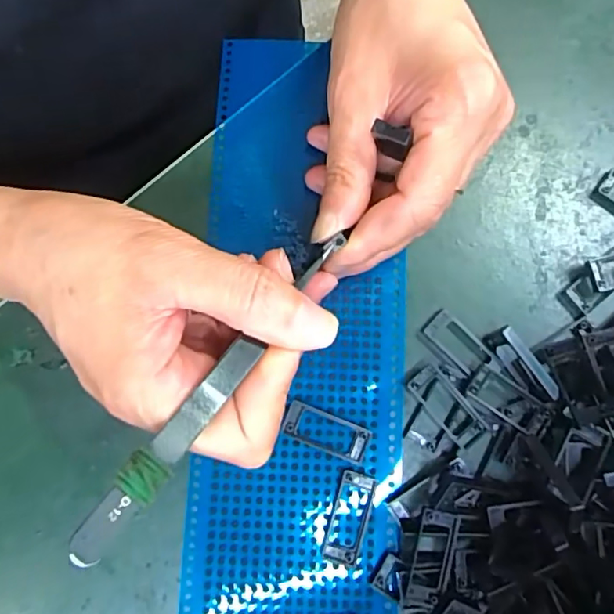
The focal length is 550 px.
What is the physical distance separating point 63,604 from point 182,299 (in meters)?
0.143

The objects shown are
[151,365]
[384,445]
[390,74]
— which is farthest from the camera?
[384,445]

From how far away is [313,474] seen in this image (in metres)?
0.231

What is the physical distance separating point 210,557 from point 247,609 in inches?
1.01

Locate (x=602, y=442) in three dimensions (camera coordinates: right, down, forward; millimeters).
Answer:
(118, 54, 220)

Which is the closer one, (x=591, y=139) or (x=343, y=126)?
(x=343, y=126)

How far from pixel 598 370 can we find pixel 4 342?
0.829ft

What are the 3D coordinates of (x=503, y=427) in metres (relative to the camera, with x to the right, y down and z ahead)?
(0.083, 0.051, 0.233)

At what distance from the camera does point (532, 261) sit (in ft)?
0.816

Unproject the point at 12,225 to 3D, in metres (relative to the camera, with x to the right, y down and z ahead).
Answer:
(-0.099, -0.028, 0.183)

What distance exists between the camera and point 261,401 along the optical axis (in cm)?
17.4

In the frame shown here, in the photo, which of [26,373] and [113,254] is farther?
[26,373]

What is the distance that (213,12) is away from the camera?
0.788ft

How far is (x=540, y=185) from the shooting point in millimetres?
252

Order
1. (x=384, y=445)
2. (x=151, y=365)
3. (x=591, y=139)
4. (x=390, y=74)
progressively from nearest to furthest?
1. (x=151, y=365)
2. (x=390, y=74)
3. (x=384, y=445)
4. (x=591, y=139)

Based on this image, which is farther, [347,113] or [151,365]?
[347,113]

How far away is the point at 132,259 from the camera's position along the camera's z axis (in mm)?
171

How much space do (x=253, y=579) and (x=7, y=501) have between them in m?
0.107

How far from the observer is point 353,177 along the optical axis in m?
0.209

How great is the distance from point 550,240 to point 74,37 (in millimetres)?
216

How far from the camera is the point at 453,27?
0.626 ft

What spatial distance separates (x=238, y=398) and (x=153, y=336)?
0.034 m

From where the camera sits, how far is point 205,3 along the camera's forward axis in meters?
0.233
